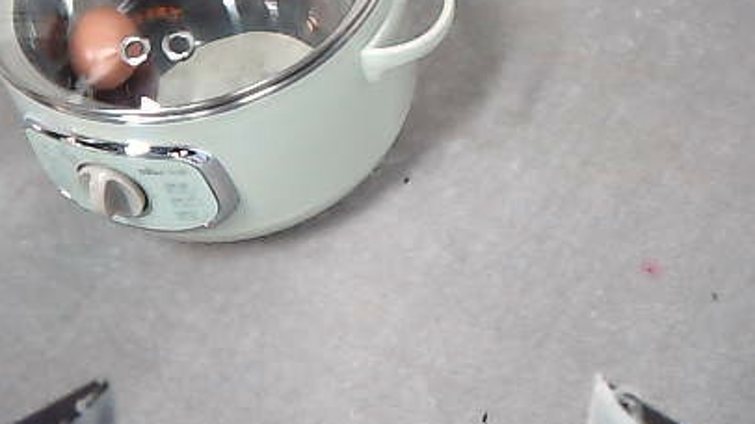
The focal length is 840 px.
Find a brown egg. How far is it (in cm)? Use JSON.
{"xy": [99, 30], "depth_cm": 50.2}
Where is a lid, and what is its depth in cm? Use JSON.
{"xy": [153, 21], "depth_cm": 54.7}
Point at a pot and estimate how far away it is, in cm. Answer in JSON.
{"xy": [251, 12], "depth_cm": 56.9}
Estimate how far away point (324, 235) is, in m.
0.52
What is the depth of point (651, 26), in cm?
57.3
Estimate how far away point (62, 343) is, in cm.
50.0
